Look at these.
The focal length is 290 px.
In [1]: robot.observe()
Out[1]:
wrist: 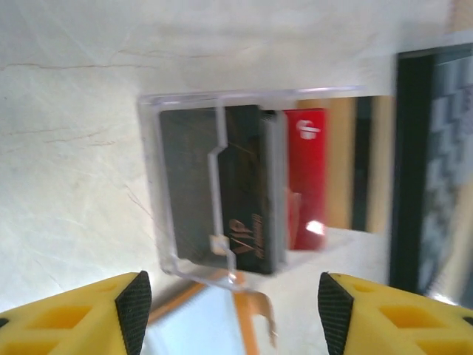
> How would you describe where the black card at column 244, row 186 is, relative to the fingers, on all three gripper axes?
Right: 5 mm, up: 4 mm, forward: 63 mm.
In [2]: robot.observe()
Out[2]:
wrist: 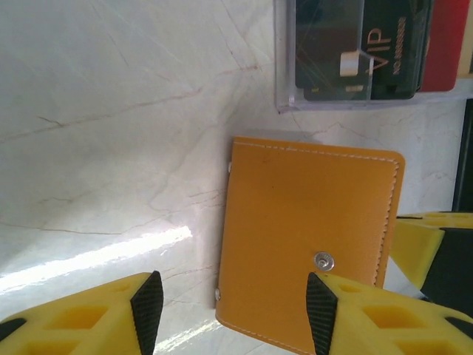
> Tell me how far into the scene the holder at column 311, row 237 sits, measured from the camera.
About 134 mm.
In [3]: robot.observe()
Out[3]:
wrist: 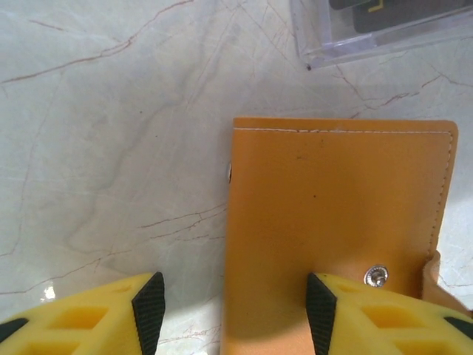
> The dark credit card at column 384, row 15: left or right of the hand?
Right.
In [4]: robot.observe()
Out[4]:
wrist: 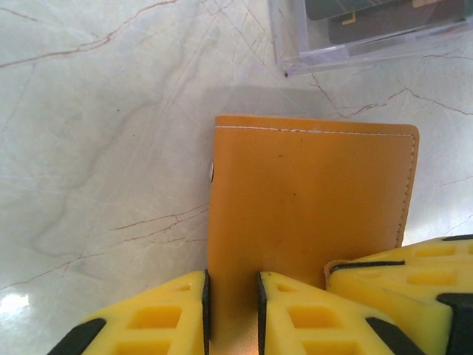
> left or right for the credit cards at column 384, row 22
Right.
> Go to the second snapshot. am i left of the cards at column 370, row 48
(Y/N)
Y.
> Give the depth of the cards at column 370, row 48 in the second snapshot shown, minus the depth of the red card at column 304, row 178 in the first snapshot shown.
-29 mm.
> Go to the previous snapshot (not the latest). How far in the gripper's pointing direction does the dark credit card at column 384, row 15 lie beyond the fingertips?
About 22 mm.
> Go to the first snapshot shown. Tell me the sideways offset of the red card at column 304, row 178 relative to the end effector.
Right: 42 mm.
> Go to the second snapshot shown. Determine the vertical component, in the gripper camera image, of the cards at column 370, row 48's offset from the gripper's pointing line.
Up: 68 mm.
